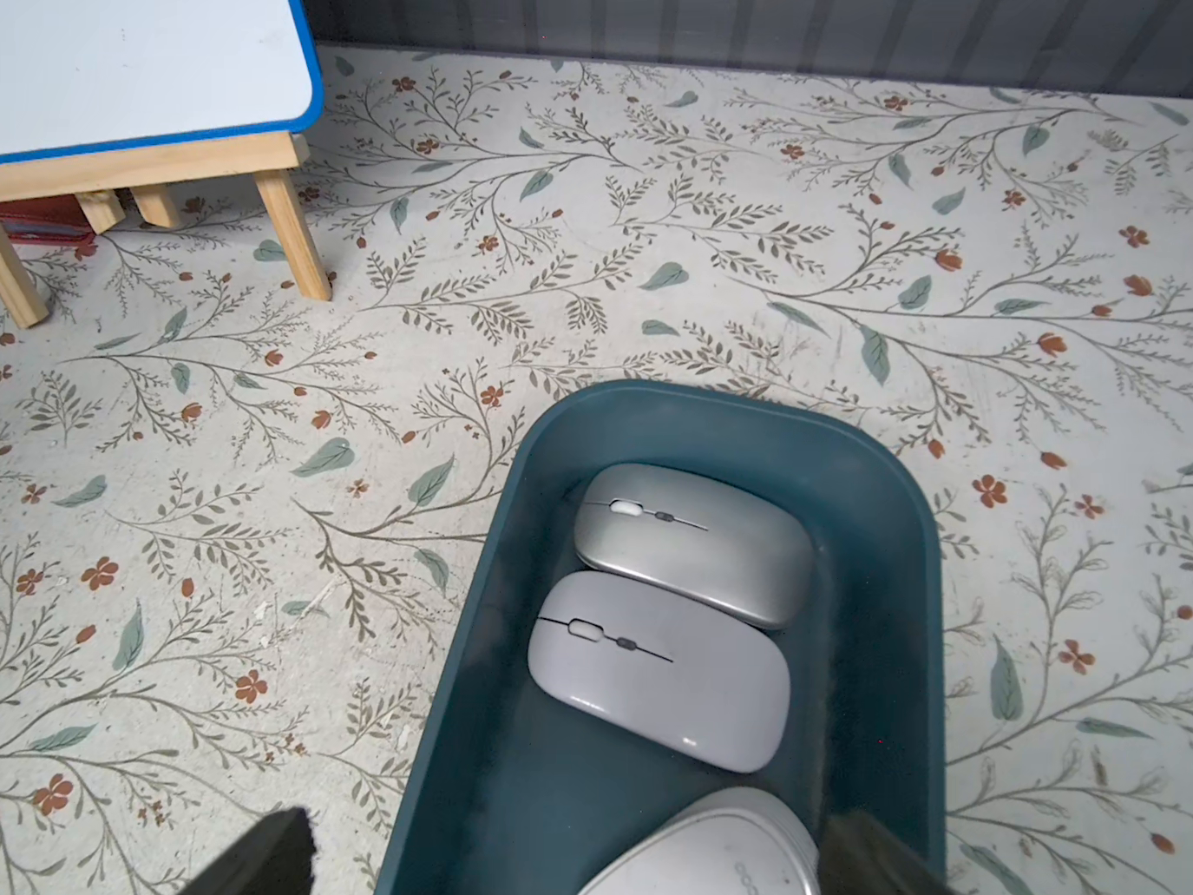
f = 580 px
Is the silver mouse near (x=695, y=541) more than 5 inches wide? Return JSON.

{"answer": false}

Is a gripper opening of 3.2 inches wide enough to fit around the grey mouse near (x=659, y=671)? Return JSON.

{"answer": true}

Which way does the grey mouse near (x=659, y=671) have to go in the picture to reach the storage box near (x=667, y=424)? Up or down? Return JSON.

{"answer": "up"}

